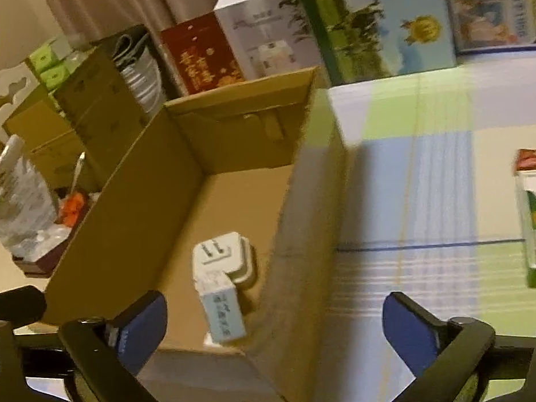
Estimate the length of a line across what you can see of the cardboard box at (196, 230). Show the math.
True size ≈ 24.7 cm
Edge pixels: (88, 215), (333, 250)
Size in pixels = √((333 - 88)² + (250 - 215)²) = 247 px
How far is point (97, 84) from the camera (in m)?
1.312
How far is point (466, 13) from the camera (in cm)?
56.1
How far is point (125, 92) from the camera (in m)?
1.477
